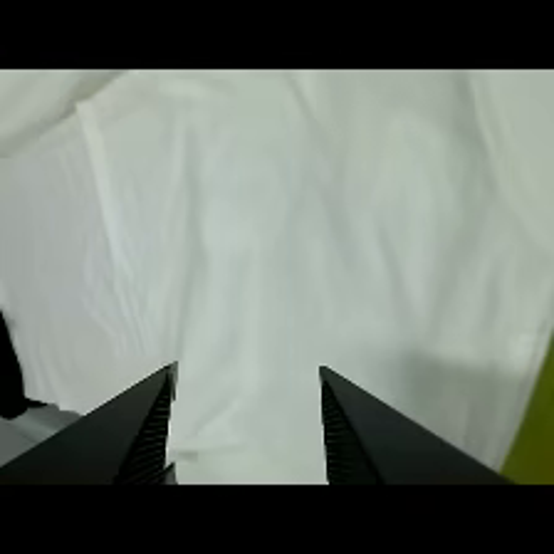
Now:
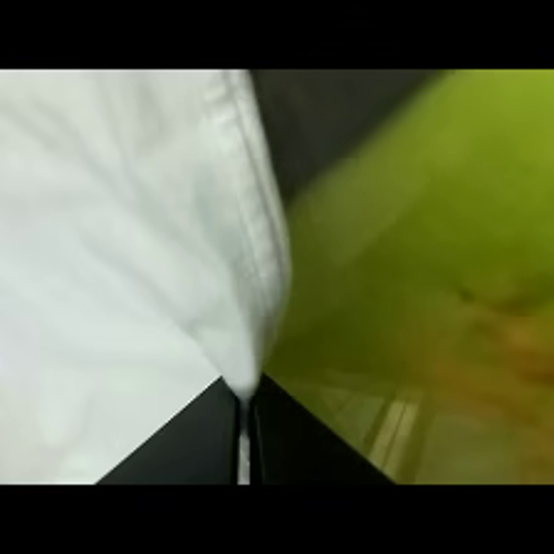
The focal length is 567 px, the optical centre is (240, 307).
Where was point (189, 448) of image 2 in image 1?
on the gripper
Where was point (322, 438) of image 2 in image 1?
on the gripper
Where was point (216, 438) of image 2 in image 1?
on the gripper
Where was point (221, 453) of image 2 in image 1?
on the gripper
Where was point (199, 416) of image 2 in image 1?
on the gripper
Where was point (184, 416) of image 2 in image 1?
on the gripper
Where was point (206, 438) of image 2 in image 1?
on the gripper
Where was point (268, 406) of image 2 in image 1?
on the gripper
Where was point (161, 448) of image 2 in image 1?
on the gripper
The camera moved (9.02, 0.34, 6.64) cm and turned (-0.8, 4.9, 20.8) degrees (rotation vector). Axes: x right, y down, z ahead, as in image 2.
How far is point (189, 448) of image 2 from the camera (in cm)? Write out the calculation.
In image 1: it moves with the camera, so can't triangulate
Depth by eye ≈ 13.4 cm
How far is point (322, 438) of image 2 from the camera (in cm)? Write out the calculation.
In image 1: it moves with the camera, so can't triangulate
Depth by eye ≈ 14.1 cm
